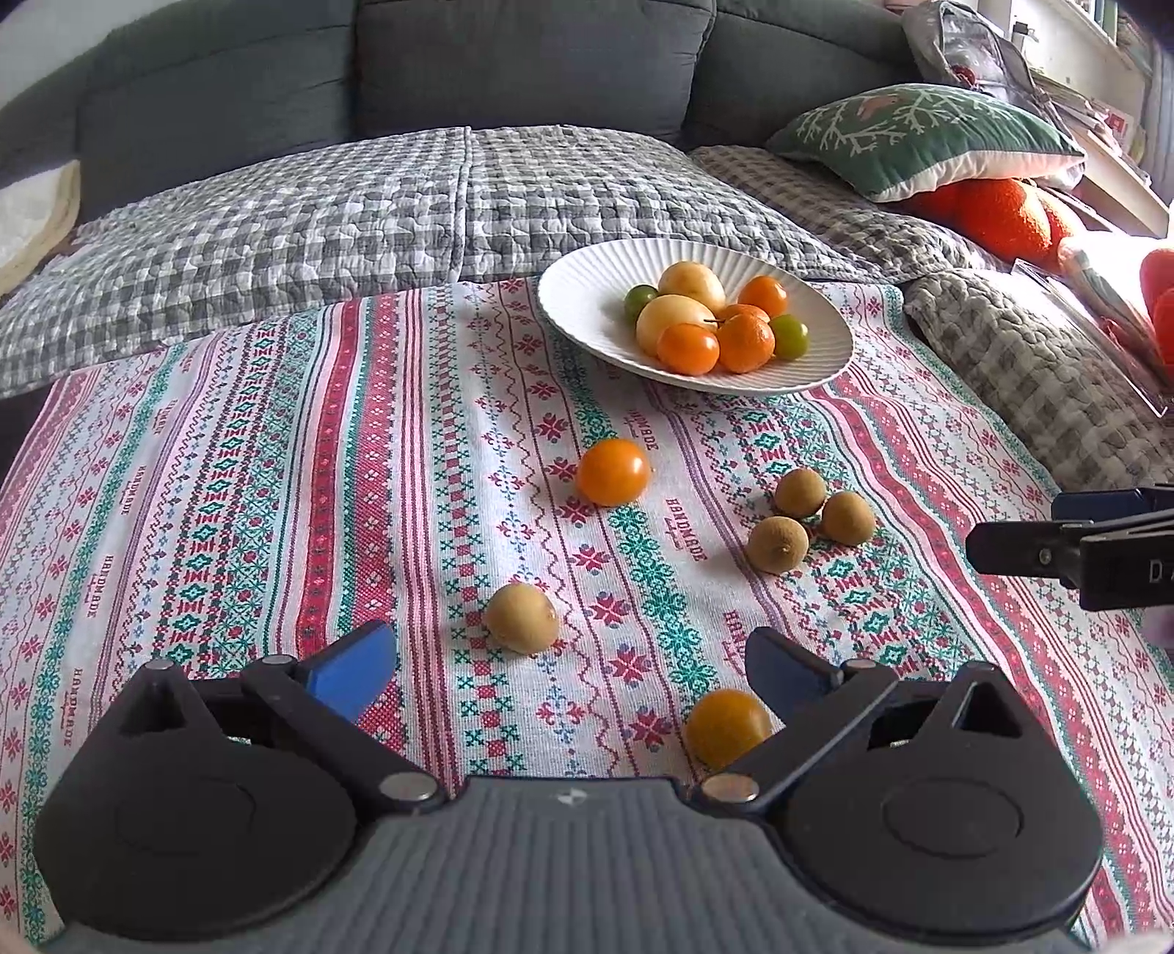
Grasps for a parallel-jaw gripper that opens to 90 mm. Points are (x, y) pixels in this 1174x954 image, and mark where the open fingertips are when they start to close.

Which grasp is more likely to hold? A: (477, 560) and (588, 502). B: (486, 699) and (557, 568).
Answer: B

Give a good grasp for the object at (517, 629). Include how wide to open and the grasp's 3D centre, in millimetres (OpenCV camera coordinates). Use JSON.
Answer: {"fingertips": [[456, 666], [583, 594]], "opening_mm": 58, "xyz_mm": [-19, 48, 204]}

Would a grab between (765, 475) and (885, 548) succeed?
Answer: Yes

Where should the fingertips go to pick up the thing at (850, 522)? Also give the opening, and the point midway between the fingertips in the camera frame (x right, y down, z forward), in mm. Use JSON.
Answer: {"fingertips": [[812, 536], [837, 489]], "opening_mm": 40, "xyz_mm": [127, 4, 252]}

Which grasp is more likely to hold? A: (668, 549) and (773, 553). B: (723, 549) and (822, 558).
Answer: B

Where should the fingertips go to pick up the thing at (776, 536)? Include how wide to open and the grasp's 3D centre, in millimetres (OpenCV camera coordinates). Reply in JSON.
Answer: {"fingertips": [[712, 547], [830, 550]], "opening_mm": 59, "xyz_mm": [91, 21, 235]}

